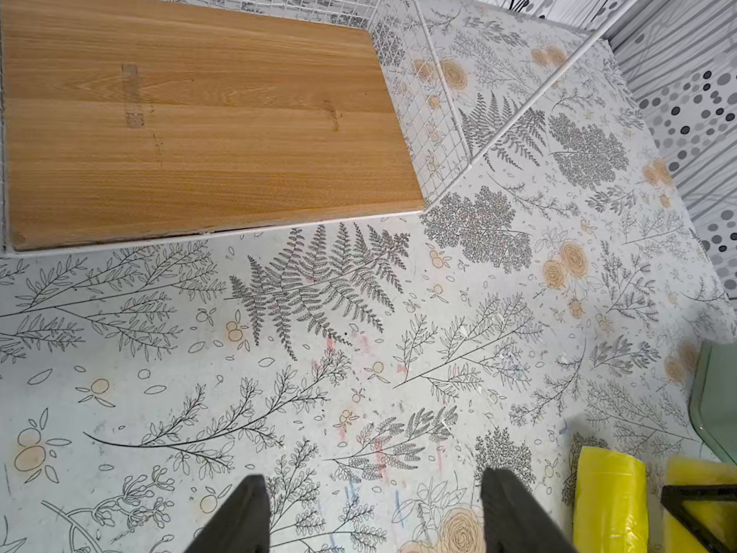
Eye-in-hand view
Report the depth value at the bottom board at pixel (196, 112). About 29.8 centimetres.
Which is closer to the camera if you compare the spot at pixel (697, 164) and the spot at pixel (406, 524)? I'd say the spot at pixel (406, 524).
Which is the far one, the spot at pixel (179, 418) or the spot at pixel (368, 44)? My answer is the spot at pixel (368, 44).
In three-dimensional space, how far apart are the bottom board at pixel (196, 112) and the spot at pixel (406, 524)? 31.4 centimetres
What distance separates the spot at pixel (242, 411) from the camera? The depth is 26.1 centimetres.
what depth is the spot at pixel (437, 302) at 34.6 centimetres.
